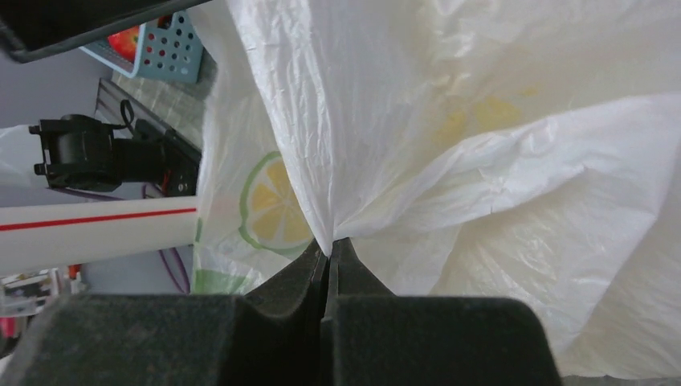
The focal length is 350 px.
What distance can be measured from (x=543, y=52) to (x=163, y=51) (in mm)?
410

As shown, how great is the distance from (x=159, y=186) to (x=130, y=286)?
0.236m

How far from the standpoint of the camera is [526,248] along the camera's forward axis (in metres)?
0.225

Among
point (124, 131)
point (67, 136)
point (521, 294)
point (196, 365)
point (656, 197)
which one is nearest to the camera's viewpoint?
point (196, 365)

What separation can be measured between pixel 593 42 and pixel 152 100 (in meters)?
0.579

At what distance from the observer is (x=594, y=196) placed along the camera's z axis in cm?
20.5

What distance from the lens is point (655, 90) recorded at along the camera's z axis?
19.7 cm

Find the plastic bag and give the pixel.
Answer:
[450, 161]

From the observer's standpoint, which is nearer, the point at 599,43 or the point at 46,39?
the point at 46,39

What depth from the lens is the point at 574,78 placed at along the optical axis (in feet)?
0.710

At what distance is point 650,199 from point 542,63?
101mm

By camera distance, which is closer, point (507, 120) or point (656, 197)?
point (656, 197)

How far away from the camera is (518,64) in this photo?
0.742 ft

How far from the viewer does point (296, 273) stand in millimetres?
93

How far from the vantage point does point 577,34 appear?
213 mm

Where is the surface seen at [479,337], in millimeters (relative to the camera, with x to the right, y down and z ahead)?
(12, 13, 31)

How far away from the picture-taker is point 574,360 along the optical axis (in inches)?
8.99

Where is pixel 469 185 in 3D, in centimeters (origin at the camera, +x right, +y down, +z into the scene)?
(7.6, -0.4, 21.6)
